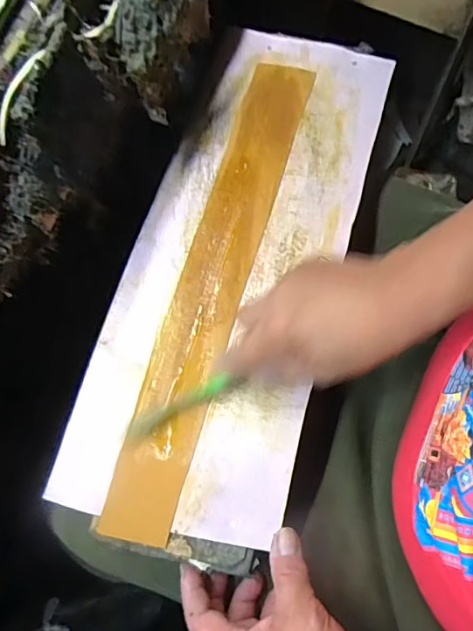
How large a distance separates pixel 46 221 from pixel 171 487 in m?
0.205

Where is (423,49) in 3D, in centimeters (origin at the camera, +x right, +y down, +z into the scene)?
(39.0, -51.3, 111.0)

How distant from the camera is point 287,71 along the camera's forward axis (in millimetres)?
535

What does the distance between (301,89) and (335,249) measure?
173mm

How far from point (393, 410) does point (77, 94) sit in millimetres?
312

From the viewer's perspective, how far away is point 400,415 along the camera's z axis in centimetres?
39.3

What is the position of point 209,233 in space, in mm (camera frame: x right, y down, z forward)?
(-17, -61, 465)

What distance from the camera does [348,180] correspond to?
46.7 cm

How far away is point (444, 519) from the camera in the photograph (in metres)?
0.270

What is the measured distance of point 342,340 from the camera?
1.066 ft

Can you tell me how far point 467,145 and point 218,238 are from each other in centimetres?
61.5

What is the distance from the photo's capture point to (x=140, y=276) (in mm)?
458

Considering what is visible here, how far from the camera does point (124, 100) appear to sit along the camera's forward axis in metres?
0.447

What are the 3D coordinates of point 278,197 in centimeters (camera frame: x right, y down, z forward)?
(4.2, -9.3, 47.3)

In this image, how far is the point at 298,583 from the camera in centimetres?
32.3

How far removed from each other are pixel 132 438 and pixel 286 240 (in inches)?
8.03

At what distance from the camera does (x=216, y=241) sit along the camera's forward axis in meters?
0.461
